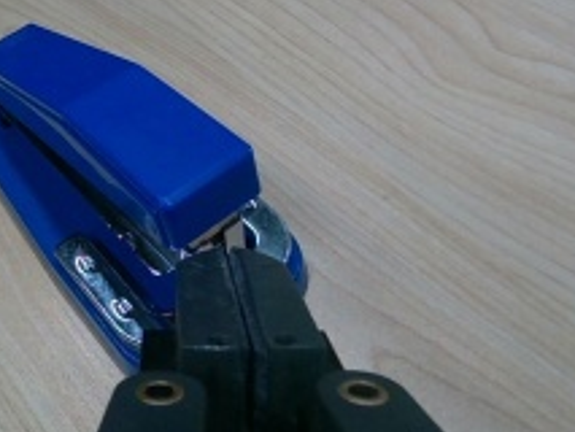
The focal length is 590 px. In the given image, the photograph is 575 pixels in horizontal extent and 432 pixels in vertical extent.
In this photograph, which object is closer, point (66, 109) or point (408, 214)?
point (66, 109)

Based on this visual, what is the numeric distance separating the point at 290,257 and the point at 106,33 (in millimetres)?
135

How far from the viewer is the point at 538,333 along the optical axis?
160mm

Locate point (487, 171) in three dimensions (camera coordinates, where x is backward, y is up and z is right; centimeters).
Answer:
(-19.2, 1.3, 5.9)

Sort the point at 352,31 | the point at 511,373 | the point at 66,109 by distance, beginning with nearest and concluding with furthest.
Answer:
the point at 66,109, the point at 511,373, the point at 352,31

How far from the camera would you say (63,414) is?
14.0 centimetres

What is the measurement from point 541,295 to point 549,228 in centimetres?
2.3

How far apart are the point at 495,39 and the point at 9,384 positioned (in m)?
0.200

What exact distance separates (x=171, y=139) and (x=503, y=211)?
0.107 m

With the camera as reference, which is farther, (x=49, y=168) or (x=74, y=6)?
(x=74, y=6)

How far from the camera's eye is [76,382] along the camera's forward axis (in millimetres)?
145

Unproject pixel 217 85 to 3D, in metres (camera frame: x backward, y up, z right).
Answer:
(-0.215, 0.047, -0.026)

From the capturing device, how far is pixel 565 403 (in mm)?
149

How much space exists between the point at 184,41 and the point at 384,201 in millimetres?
103

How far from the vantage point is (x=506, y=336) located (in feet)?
0.522

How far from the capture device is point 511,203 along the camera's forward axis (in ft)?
0.606

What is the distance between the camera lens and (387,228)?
0.178 metres

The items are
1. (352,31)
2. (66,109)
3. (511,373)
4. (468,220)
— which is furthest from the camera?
(352,31)

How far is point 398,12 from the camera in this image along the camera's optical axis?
239 mm

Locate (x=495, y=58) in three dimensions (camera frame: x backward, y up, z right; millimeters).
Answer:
(-224, 54, 70)

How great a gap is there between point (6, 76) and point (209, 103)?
7.6 cm

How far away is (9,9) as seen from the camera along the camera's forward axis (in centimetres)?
24.3
